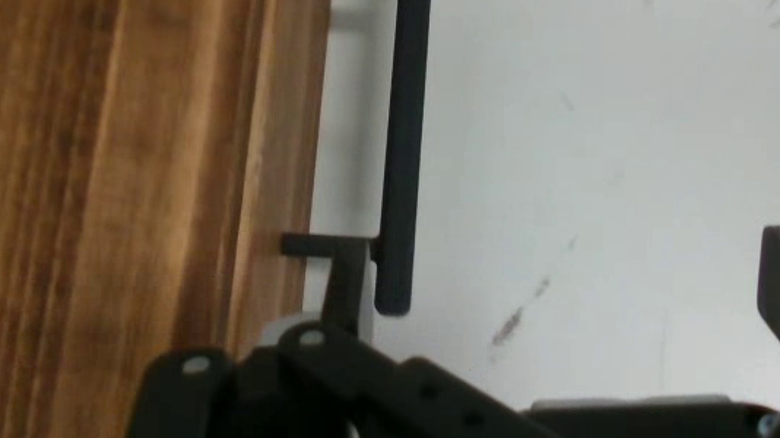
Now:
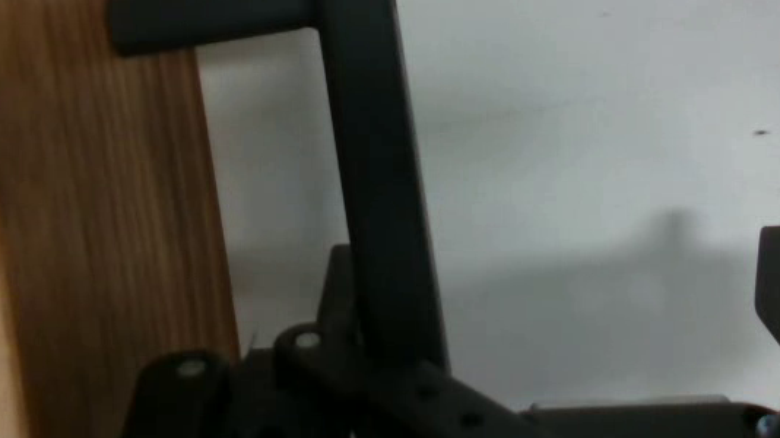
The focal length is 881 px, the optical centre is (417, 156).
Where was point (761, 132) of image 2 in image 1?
out of view
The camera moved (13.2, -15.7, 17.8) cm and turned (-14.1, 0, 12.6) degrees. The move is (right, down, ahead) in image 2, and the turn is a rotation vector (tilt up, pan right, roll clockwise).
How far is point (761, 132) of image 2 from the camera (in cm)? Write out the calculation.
In image 1: out of view, so can't triangulate
Depth by eye ≈ 21.8 cm
